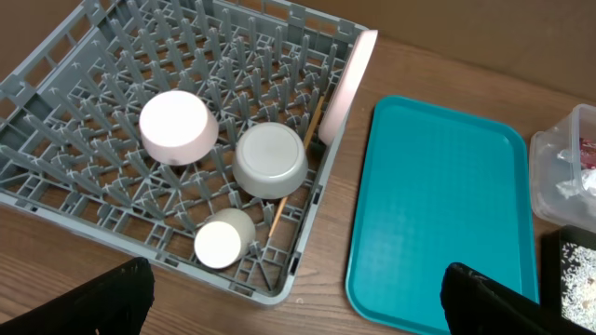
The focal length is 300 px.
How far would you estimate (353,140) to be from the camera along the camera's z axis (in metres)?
0.567

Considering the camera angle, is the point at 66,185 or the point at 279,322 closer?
the point at 279,322

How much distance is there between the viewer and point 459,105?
626 mm

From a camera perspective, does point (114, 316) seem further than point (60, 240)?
No

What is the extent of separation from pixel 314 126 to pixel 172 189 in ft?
0.842

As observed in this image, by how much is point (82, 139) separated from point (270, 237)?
0.345 metres

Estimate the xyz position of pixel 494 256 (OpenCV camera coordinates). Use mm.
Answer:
(326, 146, 502)

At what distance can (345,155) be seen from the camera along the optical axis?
55.3 cm

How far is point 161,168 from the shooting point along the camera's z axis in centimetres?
42.0

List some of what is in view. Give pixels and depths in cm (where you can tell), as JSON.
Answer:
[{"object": "dish rack", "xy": [113, 234]}, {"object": "grey metal bowl", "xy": [271, 161], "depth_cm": 42.8}]

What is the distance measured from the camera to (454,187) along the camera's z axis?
54.6 centimetres

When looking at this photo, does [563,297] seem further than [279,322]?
Yes

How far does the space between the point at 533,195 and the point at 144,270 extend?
660 mm

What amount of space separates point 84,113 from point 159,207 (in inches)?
8.79

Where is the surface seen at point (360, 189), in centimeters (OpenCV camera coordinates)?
(10.4, 3.4, 51.3)

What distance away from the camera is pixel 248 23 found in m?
0.577

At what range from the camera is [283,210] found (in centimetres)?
49.4

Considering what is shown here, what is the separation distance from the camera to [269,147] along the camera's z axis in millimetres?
436
